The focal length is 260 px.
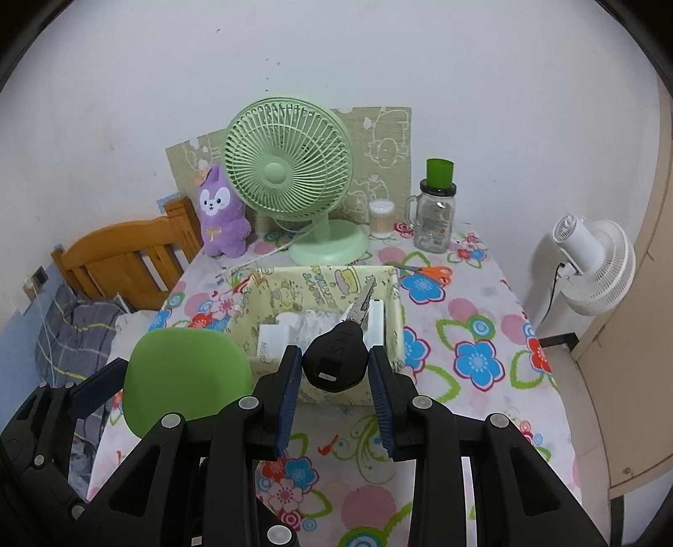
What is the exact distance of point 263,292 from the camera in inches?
14.30

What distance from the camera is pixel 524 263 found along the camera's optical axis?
67.1 centimetres

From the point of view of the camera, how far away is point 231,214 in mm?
527

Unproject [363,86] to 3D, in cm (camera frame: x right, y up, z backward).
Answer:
(5.9, 41.3, -41.1)

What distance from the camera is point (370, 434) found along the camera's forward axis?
26.4cm

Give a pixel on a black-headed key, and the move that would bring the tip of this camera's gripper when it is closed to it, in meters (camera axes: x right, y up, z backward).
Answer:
(336, 357), offset (0.000, 0.005, 0.013)

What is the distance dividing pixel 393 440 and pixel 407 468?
0.231 metres

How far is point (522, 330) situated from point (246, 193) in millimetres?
503

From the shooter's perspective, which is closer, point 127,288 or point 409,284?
point 409,284

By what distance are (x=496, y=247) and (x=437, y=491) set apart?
30.42 inches

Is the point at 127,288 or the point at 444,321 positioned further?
the point at 127,288

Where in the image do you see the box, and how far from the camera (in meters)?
(319, 282), 0.357 meters

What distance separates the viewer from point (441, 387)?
0.295m

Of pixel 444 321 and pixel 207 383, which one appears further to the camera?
pixel 444 321

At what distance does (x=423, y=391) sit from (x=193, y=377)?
0.272 meters

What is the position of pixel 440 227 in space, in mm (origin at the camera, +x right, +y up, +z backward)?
(203, 116, -458)

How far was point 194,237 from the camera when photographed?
2.037 ft

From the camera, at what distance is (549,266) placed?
2.193ft

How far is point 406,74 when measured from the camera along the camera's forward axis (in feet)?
1.249
